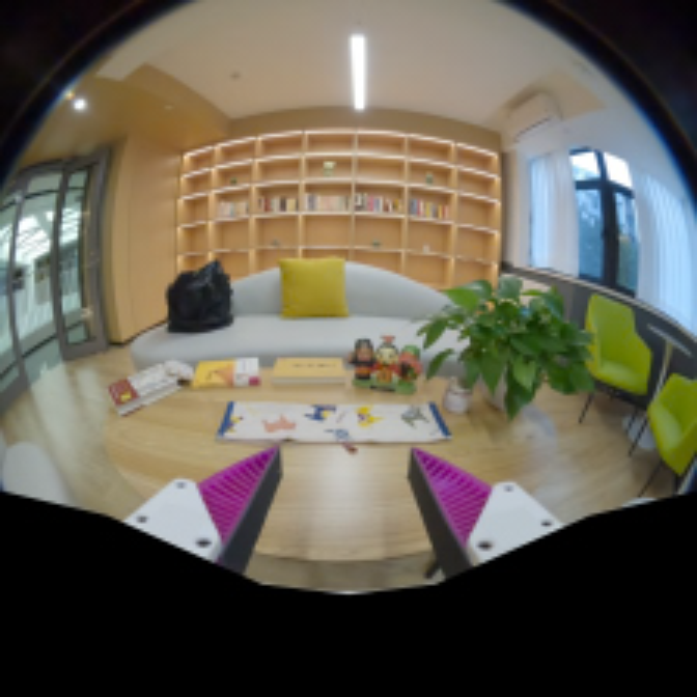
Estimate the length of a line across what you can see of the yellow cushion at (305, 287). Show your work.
True size ≈ 37.2 cm
Edges: (281, 287), (343, 287)
Size in pixels = 343 − 281 = 62 px
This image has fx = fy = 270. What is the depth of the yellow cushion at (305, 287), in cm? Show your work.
Distance from the camera = focal length × true size ÷ size in pixels = 270 × 37.2 ÷ 62 = 162.0 cm
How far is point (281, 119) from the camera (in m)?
2.052
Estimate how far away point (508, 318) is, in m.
0.535
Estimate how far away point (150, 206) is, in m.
1.995
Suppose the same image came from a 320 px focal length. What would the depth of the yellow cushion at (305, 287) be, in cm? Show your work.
Distance from the camera = focal length × true size ÷ size in pixels = 320 × 37.2 ÷ 62 = 192.0 cm
